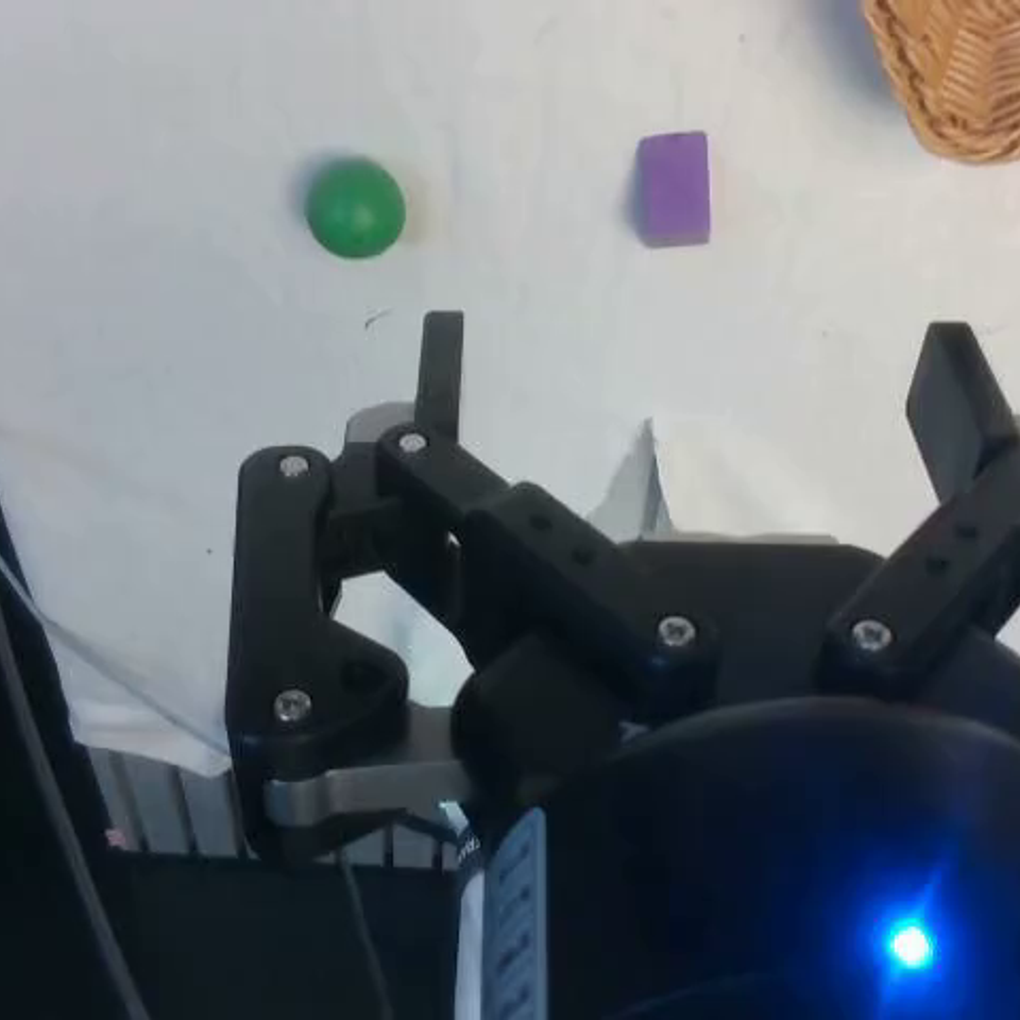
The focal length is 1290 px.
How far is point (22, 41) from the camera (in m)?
0.55
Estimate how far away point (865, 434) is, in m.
0.68
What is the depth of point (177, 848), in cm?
107.8
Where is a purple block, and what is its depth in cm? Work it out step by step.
Location: (672, 160)
Edges: (670, 135), (676, 245)
Apparent size = sqrt((676 - 670)**2 + (245 - 135)**2) = 110 px
Real size ~ 4.7 cm
Distance = focal length * real size / apparent size = 1290 * 4.7 / 110 = 55.1 cm
